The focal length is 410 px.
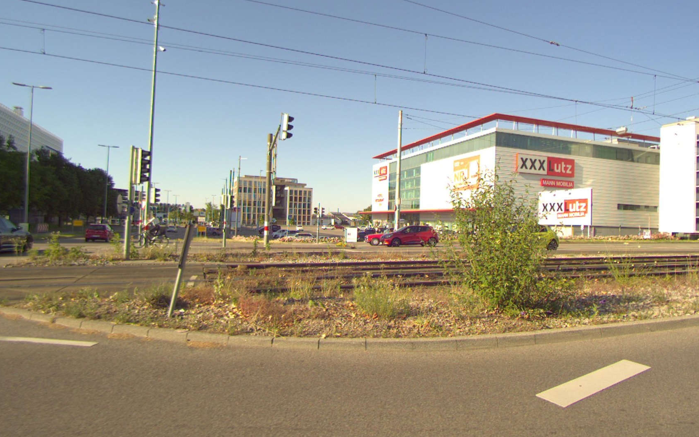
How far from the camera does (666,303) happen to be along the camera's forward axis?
623 cm

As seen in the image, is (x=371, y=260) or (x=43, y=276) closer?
(x=43, y=276)

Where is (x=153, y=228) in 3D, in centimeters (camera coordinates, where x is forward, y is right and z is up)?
(2171, -1038, -53)

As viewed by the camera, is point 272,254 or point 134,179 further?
point 272,254

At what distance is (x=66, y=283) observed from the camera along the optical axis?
837cm

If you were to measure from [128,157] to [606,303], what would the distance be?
13.4m

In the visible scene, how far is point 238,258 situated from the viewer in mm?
14388

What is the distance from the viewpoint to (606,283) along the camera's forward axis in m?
8.98

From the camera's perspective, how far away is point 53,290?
7.58m

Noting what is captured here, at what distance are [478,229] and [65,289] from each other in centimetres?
745

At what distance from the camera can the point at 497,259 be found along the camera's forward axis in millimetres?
5326

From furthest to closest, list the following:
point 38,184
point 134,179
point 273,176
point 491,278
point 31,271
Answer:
1. point 38,184
2. point 273,176
3. point 134,179
4. point 31,271
5. point 491,278

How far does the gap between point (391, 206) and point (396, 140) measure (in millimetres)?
6051

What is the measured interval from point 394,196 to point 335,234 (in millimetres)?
7416

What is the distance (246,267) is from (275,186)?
11.0 m

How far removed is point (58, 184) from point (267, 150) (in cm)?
7438

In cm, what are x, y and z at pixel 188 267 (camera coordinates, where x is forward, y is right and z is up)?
(1094, -428, -127)

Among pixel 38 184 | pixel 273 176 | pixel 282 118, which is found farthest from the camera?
pixel 38 184

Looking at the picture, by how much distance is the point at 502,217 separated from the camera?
552 cm

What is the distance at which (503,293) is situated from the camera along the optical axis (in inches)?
212

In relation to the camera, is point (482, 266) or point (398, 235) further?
point (398, 235)

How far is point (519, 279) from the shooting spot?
5181 mm

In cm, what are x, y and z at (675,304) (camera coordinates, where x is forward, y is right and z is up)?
(620, 504, -128)
